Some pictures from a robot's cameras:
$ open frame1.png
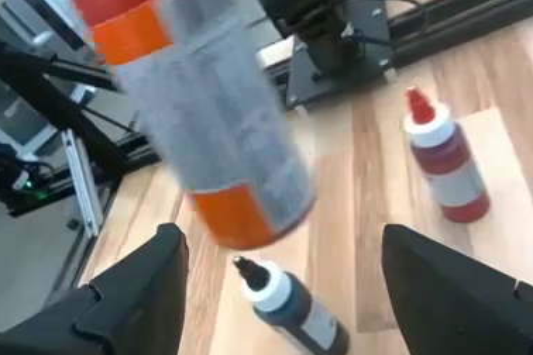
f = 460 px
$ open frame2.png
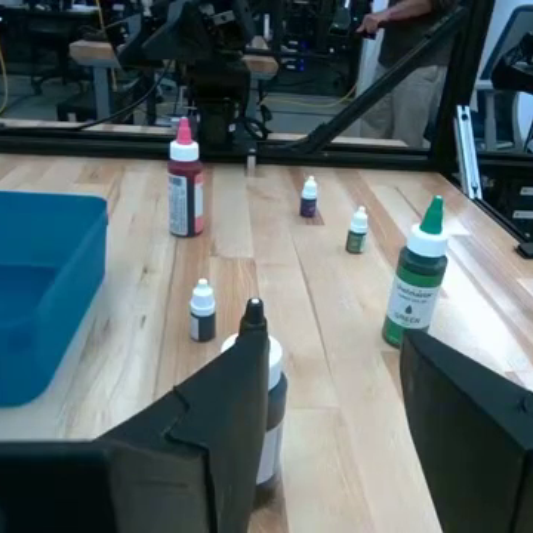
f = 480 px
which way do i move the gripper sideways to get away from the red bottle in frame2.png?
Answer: Right.
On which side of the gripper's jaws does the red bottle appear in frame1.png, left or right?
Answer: Right.
